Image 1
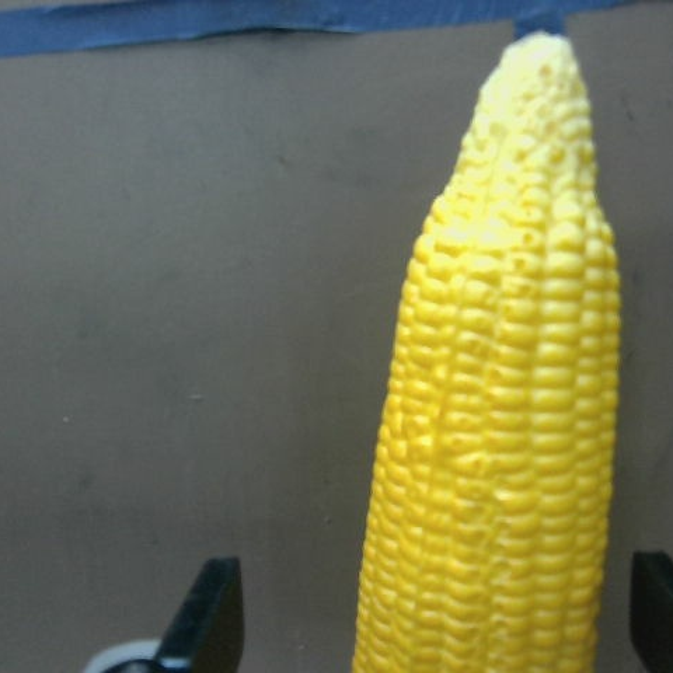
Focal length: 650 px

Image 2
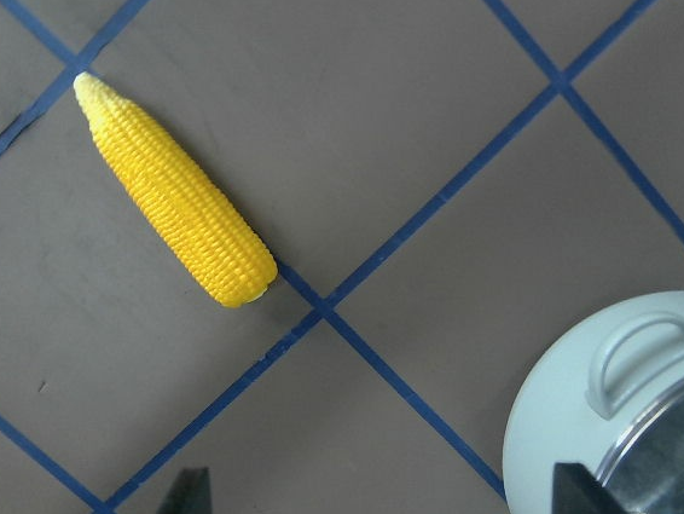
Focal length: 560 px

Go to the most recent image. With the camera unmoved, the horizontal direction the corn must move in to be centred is right.
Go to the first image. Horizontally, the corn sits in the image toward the right.
